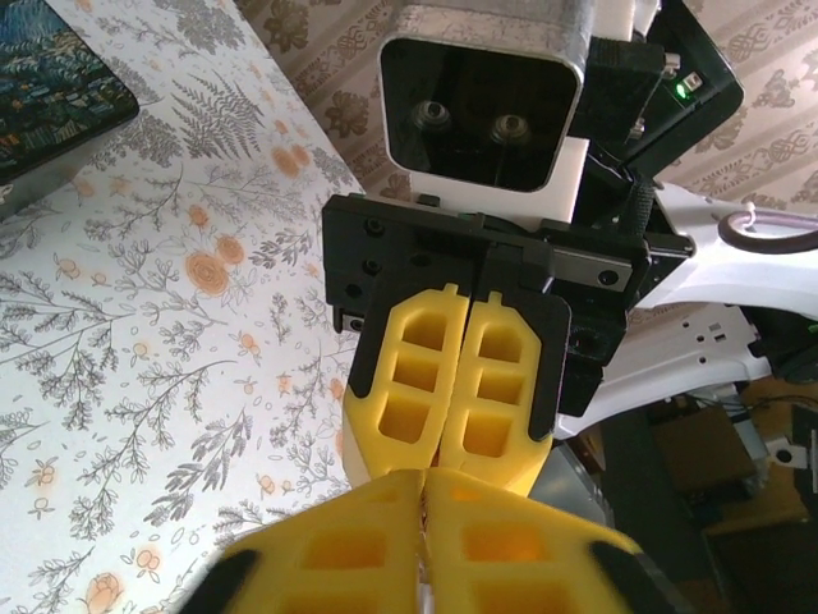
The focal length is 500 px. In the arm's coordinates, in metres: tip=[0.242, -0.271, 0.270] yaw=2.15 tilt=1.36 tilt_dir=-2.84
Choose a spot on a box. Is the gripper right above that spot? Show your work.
Box: pixel (50, 91)
Where the gripper would land: below the image
Offset right in the image ≈ -0.109 m
Offset up in the image ≈ 0.226 m
Image right, in the arm's axes = (cos(yaw), sin(yaw)) = (cos(2.15), sin(2.15)) = (-0.547, 0.837)
Image up, in the arm's axes = (-sin(yaw), cos(yaw)) = (-0.837, -0.547)
Move = offset right · image right + offset up · image up = -0.109 · (-0.547, 0.837) + 0.226 · (-0.837, -0.547) = (-0.130, -0.215) m
New position = tip + move = (0.242, -0.271) + (-0.130, -0.215) = (0.112, -0.486) m
Length of the move = √((-0.130)² + (-0.215)²) = 0.251 m
Lined up (within 0.02 m)? 0.251 ≥ 0.02, so no
